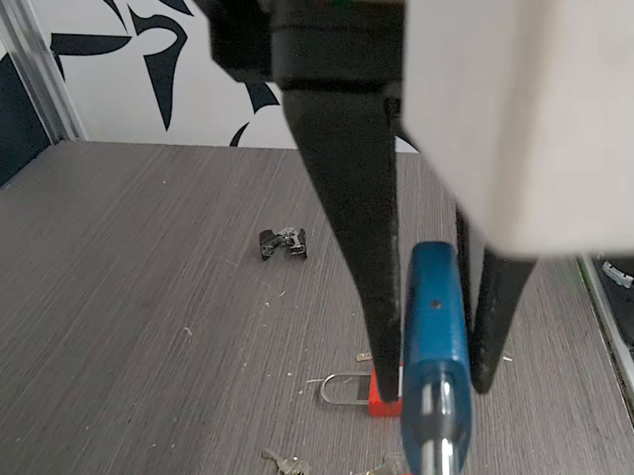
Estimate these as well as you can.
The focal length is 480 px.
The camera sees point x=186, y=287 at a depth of 54.4 cm.
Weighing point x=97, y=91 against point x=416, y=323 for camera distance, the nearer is point x=416, y=323.
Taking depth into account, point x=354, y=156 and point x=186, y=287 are 47.1 cm apart.
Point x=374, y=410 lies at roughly 38.9 cm from the camera.
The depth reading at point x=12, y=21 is 76.3 cm.
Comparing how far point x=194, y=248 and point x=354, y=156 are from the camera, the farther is point x=194, y=248.
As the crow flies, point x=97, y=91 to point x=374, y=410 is 66.2 cm.
